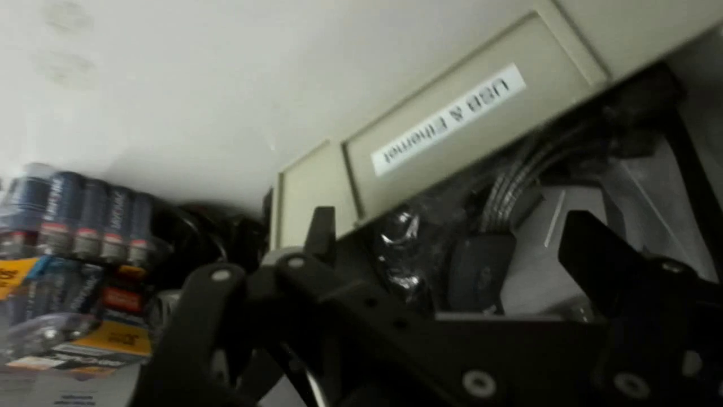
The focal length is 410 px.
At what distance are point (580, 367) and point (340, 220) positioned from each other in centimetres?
12.3

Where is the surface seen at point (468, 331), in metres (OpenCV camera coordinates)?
(0.022, 0.027, 0.088)

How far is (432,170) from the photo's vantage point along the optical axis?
166mm

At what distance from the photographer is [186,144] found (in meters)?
0.24

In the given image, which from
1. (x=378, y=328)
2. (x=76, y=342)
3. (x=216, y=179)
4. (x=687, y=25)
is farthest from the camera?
(x=216, y=179)

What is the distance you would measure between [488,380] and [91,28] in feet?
0.65

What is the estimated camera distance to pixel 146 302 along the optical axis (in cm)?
27.1

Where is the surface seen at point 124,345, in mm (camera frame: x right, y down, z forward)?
(-138, 81, 240)

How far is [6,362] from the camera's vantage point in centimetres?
21.5

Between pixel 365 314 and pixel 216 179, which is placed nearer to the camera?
pixel 365 314

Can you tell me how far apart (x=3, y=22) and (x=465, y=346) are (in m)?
0.21

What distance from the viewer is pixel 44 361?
226 millimetres

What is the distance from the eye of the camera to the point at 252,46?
19.5cm

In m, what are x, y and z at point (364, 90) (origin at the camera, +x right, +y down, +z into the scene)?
(0.000, -0.065, 0.233)

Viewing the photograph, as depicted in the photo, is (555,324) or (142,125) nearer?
(555,324)

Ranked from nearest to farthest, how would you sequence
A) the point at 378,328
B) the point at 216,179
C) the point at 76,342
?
1. the point at 378,328
2. the point at 76,342
3. the point at 216,179

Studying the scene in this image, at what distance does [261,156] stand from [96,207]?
0.10m

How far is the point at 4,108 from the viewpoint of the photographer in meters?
0.20

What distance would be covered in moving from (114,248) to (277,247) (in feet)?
0.34

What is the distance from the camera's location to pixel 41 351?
0.708 feet

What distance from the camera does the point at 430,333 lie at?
0.08 metres

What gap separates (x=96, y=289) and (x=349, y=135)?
0.549 ft

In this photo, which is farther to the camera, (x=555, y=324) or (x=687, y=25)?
(x=687, y=25)
